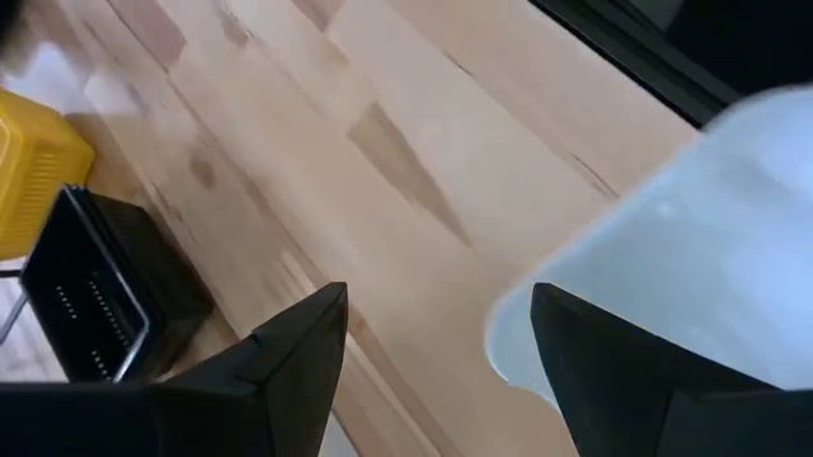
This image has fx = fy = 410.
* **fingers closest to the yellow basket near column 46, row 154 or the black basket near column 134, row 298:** the black basket
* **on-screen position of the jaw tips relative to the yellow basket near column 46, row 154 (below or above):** below
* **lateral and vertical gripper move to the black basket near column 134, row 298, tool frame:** 207 mm to the left / 88 mm down
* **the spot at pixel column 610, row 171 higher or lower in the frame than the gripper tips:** higher
